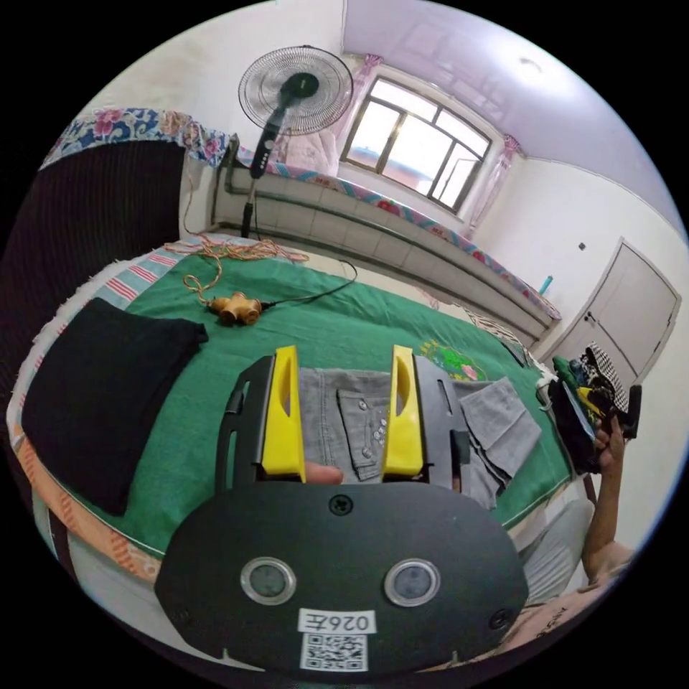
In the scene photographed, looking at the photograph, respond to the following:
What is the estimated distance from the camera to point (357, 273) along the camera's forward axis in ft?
2.508

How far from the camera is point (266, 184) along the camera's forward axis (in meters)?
0.864

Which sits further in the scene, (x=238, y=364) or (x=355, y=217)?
(x=355, y=217)

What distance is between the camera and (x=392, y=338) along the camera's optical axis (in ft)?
1.690

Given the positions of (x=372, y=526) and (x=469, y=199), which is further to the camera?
(x=469, y=199)

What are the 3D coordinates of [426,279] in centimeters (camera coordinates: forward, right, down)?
(132.5, 57.4, -50.1)

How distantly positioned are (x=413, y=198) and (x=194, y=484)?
3.266 metres

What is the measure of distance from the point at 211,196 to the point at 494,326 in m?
1.836

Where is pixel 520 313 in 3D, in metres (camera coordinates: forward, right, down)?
(1.498, 1.674, -0.347)

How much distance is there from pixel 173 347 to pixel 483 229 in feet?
12.436

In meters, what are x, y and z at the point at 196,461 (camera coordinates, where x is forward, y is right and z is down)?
(0.187, -0.184, 0.137)

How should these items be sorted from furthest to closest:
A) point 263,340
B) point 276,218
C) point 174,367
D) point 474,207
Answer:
point 474,207 > point 276,218 > point 263,340 > point 174,367

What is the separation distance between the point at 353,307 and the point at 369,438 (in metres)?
0.373

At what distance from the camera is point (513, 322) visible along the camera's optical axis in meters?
1.576

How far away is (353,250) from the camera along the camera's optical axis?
3.910 feet

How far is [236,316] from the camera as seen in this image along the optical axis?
0.362 m

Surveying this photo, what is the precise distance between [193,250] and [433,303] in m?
0.925

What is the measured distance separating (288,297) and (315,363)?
220mm

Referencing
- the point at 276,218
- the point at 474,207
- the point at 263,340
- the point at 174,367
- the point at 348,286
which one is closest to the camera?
the point at 174,367

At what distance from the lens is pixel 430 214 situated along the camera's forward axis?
2.354 metres

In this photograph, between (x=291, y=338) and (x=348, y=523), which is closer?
(x=348, y=523)

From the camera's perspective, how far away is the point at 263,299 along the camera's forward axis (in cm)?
46.3

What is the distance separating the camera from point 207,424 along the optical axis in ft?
0.741
